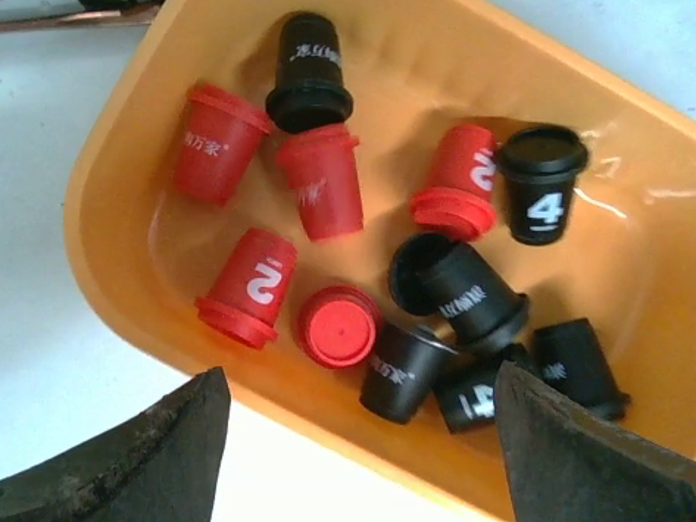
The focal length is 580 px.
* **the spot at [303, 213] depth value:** 23 cm
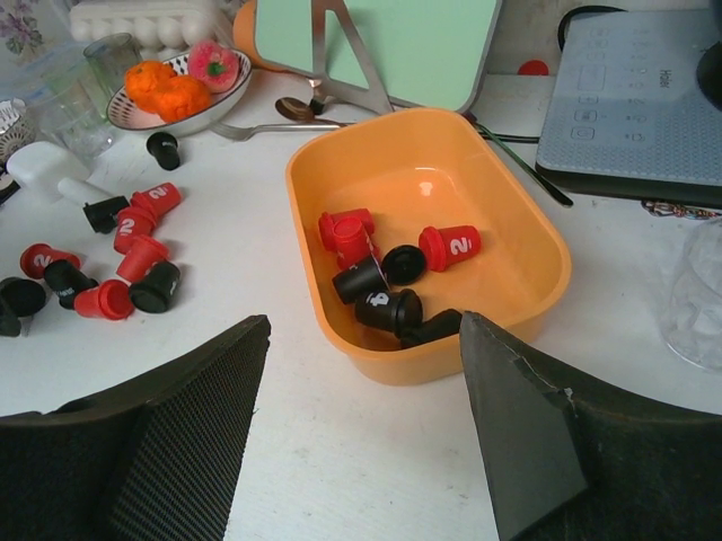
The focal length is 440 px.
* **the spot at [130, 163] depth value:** 56 cm
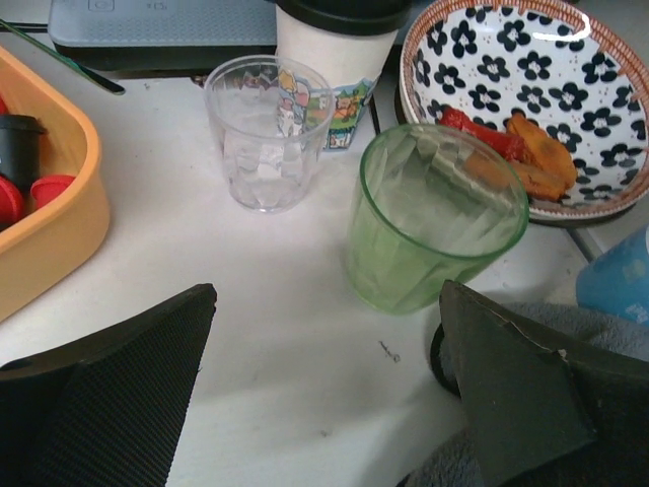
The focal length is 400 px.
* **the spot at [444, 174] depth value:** 23 cm
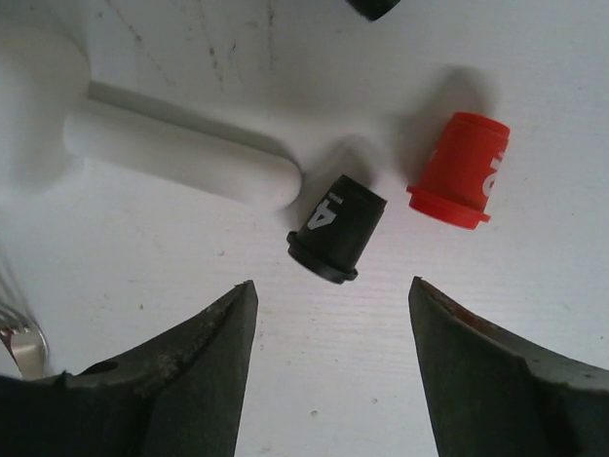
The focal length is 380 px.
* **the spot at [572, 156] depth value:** 17 cm
